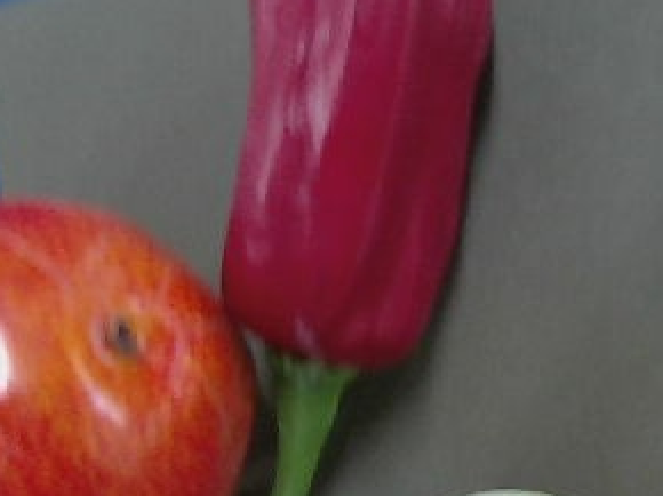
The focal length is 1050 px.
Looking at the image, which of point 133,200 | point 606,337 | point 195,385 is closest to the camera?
point 195,385

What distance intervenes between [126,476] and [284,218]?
45 mm

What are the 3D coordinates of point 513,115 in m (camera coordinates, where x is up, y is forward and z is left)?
(0.025, 0.193, -0.034)

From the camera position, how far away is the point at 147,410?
15.8cm

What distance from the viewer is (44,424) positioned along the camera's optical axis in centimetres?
15.1

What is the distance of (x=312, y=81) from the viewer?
0.166 m

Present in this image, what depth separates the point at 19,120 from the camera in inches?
8.99

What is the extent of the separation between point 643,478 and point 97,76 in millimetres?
134

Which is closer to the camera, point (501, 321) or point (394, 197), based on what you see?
point (394, 197)

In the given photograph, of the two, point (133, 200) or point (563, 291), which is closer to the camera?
point (563, 291)

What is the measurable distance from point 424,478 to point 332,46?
0.279 feet

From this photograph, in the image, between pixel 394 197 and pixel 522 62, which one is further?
pixel 522 62

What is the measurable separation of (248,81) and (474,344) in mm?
68

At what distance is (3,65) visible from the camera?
0.752 ft

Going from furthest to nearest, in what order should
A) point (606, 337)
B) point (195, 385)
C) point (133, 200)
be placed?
point (133, 200)
point (606, 337)
point (195, 385)

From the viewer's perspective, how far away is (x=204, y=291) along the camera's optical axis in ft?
0.579

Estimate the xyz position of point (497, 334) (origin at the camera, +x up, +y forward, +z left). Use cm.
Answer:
(-1.6, 19.5, -3.1)

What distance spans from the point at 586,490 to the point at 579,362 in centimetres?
2.3

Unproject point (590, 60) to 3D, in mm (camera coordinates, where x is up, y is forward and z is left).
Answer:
(34, 188, -47)

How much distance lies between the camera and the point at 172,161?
21.7 cm

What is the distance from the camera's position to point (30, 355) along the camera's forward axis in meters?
0.153

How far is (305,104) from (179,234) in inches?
2.36

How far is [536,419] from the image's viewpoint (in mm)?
194
